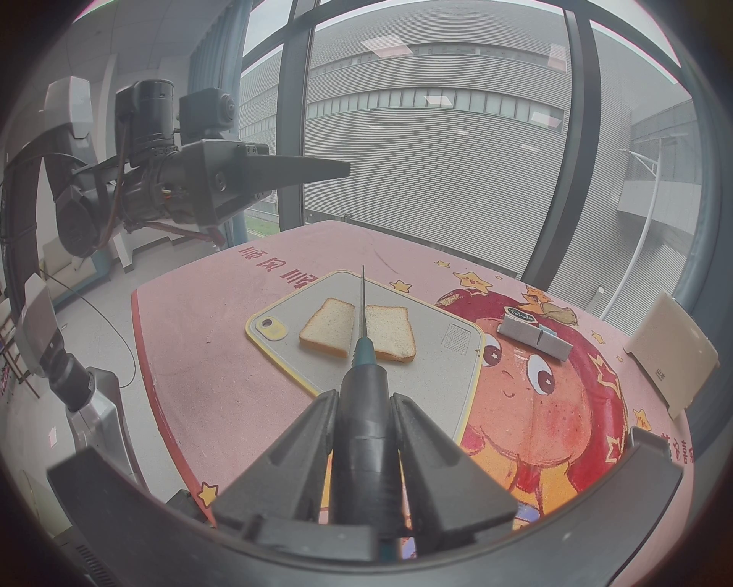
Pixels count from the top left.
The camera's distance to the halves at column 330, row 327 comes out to 21.6 cm.
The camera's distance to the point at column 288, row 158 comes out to 11.3 cm.
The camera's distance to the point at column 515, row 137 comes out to 51.4 cm.
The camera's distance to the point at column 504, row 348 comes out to 22.8 cm.
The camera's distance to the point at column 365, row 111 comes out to 76.4 cm.
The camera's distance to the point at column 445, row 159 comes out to 69.1 cm.
